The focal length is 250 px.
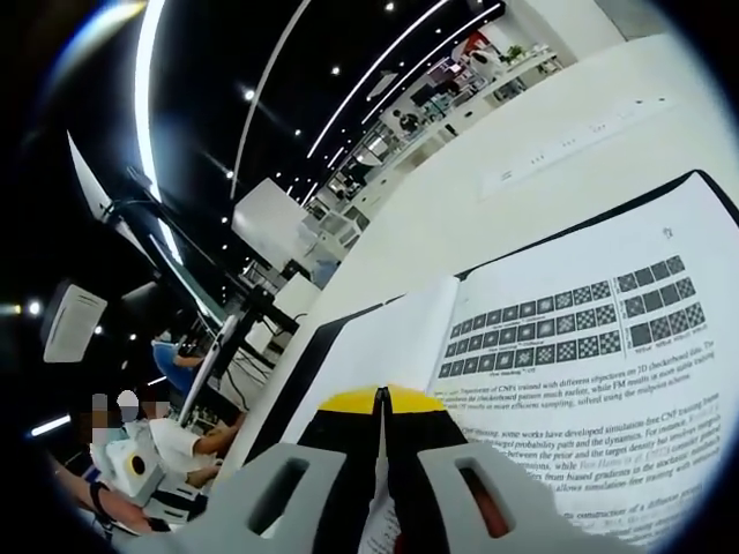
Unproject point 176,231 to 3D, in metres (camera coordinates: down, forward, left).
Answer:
(-0.132, 0.460, 0.526)

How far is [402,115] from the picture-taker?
4.65 m

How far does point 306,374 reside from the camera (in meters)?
0.29

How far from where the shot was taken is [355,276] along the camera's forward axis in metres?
0.44

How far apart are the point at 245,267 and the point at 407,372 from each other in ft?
17.76

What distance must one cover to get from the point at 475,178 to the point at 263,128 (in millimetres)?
4220

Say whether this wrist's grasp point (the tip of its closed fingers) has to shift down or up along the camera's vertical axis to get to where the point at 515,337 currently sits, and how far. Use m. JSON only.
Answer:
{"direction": "up", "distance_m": 0.037}

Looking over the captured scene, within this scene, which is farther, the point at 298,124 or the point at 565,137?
the point at 298,124

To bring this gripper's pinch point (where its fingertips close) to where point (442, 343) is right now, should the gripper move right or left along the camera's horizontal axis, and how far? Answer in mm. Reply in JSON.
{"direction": "right", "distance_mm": 33}

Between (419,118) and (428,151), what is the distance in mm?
2663

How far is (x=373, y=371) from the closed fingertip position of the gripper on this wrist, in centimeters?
5.2

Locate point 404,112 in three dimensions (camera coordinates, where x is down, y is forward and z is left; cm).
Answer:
(-391.2, 461.8, -58.5)

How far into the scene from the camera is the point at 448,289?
0.17 metres

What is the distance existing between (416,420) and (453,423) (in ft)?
0.04

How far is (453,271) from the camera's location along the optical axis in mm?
195

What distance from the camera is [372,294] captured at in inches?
12.13

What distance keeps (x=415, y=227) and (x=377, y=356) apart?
227mm

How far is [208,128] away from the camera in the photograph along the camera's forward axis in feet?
6.93

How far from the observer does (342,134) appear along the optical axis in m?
4.88

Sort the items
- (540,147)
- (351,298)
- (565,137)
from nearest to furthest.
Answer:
1. (565,137)
2. (540,147)
3. (351,298)

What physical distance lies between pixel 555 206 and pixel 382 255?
282 millimetres

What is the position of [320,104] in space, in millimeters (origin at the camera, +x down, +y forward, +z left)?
(-3392, 3651, 1120)

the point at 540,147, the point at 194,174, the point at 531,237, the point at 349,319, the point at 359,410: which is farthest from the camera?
the point at 194,174

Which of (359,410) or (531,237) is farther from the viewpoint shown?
(531,237)

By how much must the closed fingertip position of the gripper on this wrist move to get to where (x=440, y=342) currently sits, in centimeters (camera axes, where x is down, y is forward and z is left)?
(-2.6, 1.3, -3.2)

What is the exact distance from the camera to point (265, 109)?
2724mm

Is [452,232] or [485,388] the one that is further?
[452,232]
